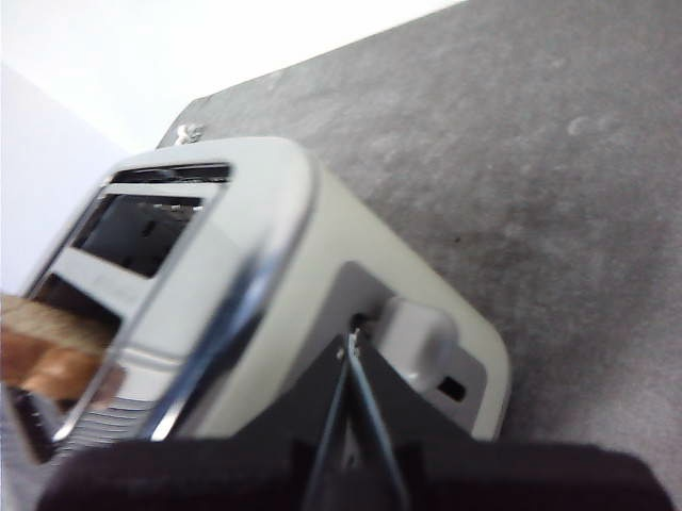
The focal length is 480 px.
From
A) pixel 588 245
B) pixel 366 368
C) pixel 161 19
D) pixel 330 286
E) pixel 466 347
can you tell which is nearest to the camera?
pixel 366 368

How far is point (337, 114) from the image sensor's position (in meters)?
0.575

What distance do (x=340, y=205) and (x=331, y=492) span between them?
9.9 cm

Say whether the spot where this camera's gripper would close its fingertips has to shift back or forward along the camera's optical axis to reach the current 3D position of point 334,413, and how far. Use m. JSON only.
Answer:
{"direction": "back", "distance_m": 0.031}

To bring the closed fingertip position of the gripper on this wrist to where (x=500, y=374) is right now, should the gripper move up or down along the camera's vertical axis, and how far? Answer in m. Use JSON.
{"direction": "down", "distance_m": 0.031}

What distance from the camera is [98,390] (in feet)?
0.540

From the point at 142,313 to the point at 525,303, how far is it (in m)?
0.214

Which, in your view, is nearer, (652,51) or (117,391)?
(117,391)

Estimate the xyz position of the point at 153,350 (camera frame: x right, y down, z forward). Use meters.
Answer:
(-0.063, 0.031, 0.156)

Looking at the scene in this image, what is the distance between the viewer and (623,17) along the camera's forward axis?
1.180 ft

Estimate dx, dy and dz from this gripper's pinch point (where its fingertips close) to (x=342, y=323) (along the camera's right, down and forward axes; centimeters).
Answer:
(-0.3, -0.6, 4.1)

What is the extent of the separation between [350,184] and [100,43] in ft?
2.286

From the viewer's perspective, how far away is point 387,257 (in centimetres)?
18.7

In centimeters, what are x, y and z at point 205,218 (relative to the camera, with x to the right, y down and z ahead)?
(-5.5, -1.3, 18.4)

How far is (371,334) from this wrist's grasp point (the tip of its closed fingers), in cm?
4.3

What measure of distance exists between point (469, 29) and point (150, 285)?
436mm

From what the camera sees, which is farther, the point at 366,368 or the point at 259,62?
the point at 259,62

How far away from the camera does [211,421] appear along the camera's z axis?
0.458 ft

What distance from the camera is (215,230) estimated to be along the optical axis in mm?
173

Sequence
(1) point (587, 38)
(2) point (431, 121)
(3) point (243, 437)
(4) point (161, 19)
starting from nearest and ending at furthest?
(3) point (243, 437), (1) point (587, 38), (2) point (431, 121), (4) point (161, 19)

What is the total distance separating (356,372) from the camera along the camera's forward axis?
10.7 cm

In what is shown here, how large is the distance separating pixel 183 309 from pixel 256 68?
0.726 m

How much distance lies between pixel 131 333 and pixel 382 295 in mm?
90

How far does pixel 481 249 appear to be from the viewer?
33.2cm

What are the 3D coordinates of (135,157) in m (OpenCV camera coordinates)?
(-0.134, -0.061, 0.303)

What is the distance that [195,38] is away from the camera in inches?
31.17

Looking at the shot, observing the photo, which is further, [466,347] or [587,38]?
[587,38]
